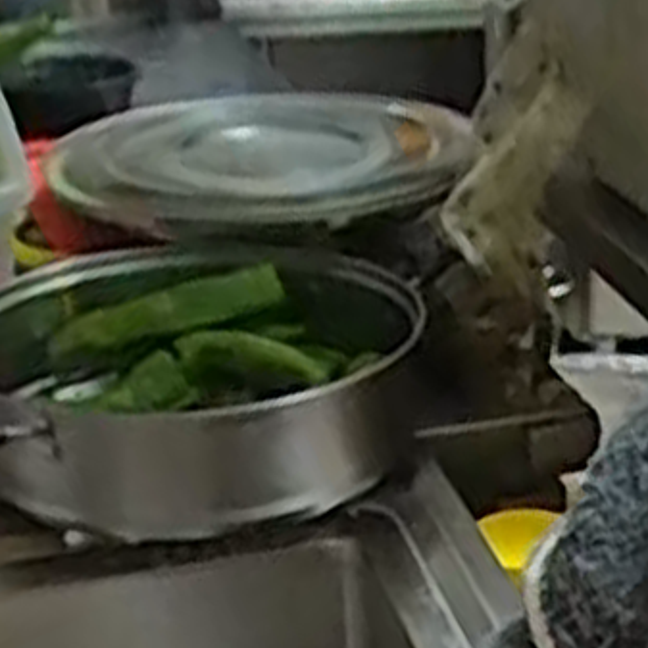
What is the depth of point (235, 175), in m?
1.30
